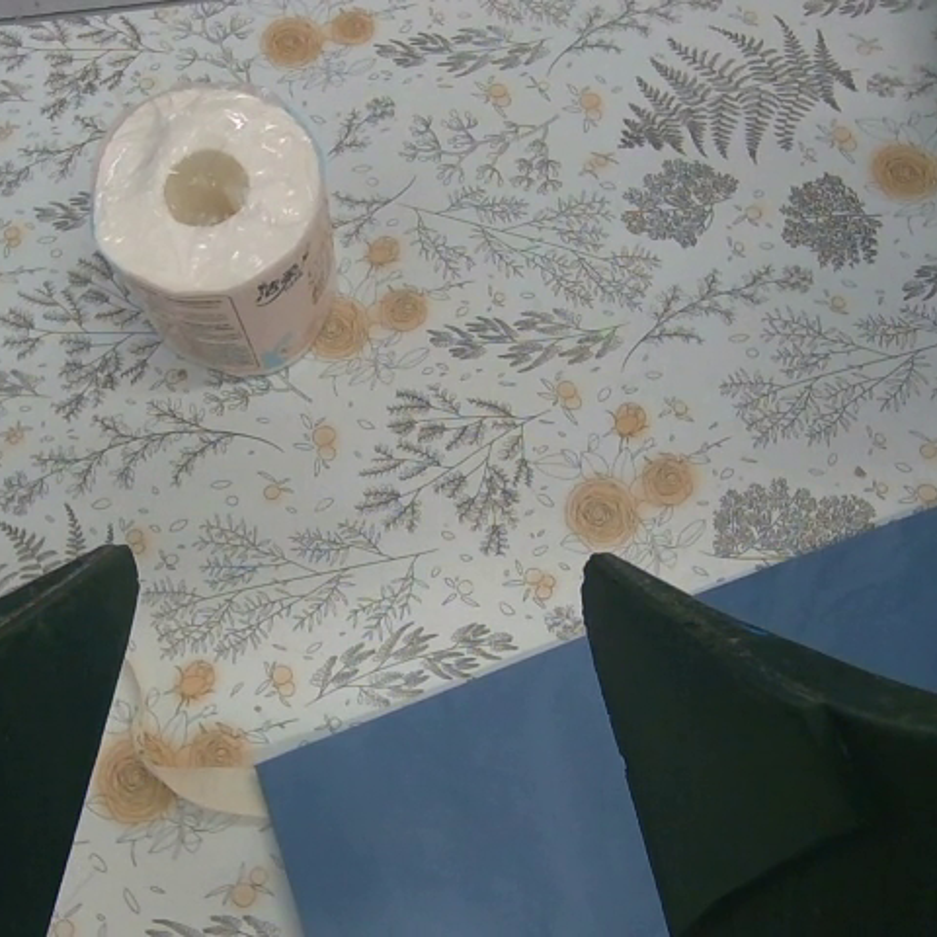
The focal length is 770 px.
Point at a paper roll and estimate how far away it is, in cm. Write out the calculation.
Pixel: (211, 223)
Edges: (213, 86), (213, 367)
Apparent size = 367 - 86 = 281 px
True size ≈ 13.8 cm
Distance = focal length * true size / apparent size = 770 * 13.8 / 281 = 37.8 cm
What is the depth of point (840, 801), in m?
0.07
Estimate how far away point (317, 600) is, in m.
0.41
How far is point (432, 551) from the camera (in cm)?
41.1
